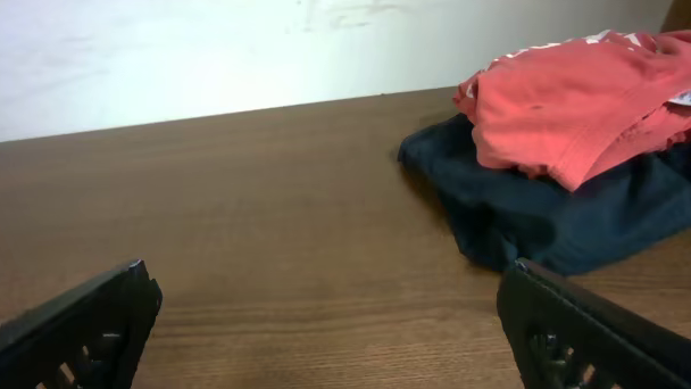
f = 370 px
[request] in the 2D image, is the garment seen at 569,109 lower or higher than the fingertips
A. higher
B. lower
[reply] A
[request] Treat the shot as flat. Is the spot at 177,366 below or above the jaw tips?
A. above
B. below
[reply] B
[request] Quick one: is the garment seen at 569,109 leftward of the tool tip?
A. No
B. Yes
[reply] A
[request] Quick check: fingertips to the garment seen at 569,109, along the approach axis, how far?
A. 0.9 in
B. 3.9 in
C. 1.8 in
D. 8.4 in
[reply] D
